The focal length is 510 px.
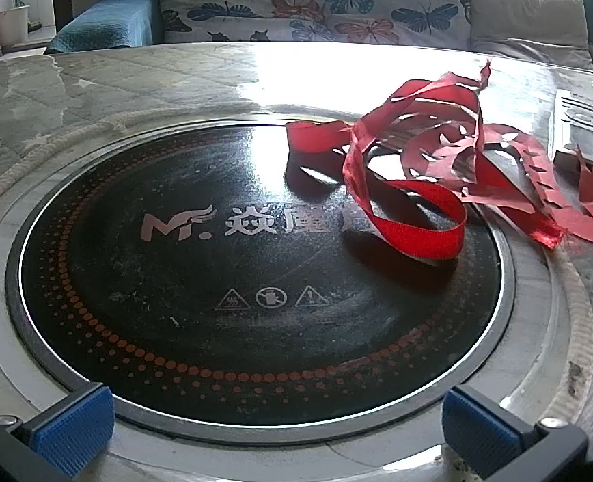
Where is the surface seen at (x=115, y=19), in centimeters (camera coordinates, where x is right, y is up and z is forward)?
(-47.3, 59.4, 119.9)

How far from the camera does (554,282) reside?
0.687 feet

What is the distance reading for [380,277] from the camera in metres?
0.208

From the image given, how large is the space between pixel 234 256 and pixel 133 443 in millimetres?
96

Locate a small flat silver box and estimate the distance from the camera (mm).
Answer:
(581, 130), 317 mm

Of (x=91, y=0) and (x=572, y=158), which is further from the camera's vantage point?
(x=91, y=0)

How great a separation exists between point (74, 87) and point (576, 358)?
16.17 inches

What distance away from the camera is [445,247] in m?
0.212

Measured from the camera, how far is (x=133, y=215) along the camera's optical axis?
9.30 inches

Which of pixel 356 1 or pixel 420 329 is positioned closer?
pixel 420 329

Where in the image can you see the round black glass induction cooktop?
(251, 275)

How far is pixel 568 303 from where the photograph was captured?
0.197 m

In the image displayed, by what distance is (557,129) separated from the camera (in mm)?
325

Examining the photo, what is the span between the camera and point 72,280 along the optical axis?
19.6 cm

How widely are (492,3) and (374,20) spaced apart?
1.658 feet

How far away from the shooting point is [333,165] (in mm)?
280

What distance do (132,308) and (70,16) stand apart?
198.8 centimetres

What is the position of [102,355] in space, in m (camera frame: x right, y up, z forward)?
(-0.068, -0.040, 0.166)
